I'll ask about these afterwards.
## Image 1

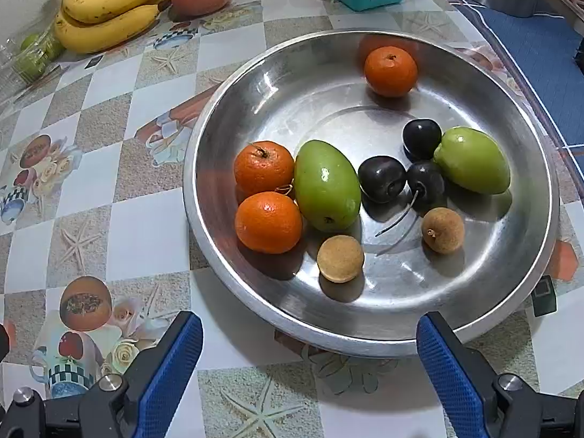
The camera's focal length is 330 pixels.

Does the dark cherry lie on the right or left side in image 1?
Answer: right
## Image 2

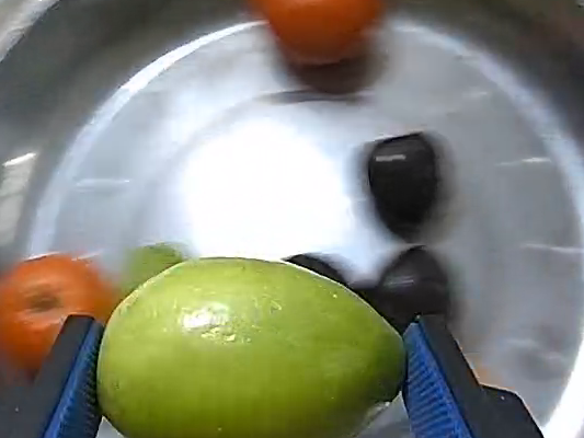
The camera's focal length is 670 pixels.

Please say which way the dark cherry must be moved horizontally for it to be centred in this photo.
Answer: left
